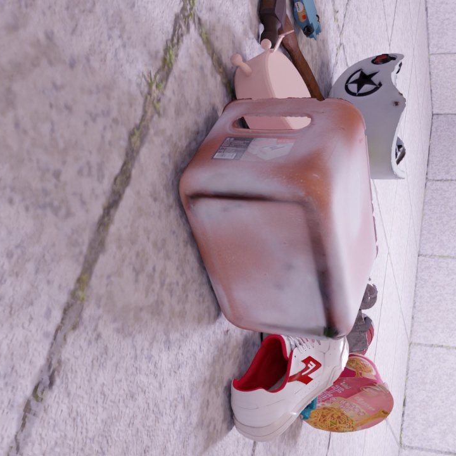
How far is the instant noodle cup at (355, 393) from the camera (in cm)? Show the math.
Endpoints: (368, 359), (316, 428)
True span ≈ 16.6 cm
Span in pixels = √((368 − 316)² + (428 − 359)²) = 86 px
Focal length ≈ 580 px
Depth = focal length × true span ÷ span in pixels = 580 × 16.6 ÷ 86 = 112.0 cm
